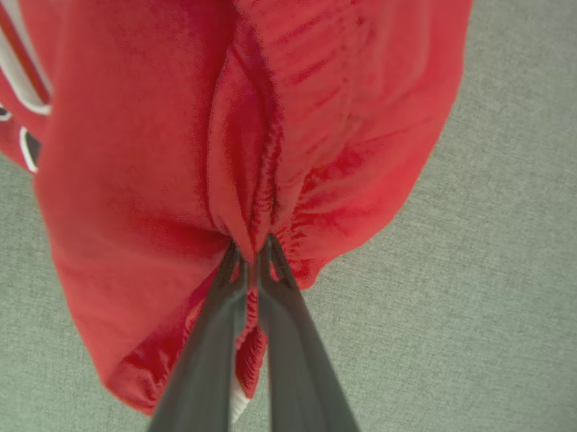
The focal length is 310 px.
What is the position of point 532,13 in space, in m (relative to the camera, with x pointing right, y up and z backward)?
(0.110, 0.092, -0.147)

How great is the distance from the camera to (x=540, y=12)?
5.84 inches

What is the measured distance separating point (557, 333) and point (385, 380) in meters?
0.096

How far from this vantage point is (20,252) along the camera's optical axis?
4.92 inches

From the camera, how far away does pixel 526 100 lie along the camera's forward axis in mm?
152

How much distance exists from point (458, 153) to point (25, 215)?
194 mm

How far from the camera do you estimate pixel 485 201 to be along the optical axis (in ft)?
0.508

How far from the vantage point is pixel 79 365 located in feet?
0.457

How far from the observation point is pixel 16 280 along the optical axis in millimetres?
127

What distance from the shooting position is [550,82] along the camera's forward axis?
15.3 centimetres

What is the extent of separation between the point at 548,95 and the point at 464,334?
0.121m

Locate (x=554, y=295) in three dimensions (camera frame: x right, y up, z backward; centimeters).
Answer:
(13.5, -4.0, -17.3)

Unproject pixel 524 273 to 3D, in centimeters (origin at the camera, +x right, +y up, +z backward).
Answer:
(11.5, -2.8, -16.7)

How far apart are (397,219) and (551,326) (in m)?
0.109

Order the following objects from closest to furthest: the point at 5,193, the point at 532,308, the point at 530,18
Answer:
1. the point at 5,193
2. the point at 530,18
3. the point at 532,308

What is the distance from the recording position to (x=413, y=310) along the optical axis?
0.160m

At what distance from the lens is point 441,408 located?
0.588ft

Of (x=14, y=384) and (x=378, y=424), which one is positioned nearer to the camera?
(x=14, y=384)

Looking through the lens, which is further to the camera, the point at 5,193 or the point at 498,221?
the point at 498,221

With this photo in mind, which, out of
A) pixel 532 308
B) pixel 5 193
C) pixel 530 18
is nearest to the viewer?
pixel 5 193

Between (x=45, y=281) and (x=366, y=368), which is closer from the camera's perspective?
(x=45, y=281)

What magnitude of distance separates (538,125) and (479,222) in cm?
5.2

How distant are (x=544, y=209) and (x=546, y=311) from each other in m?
0.055
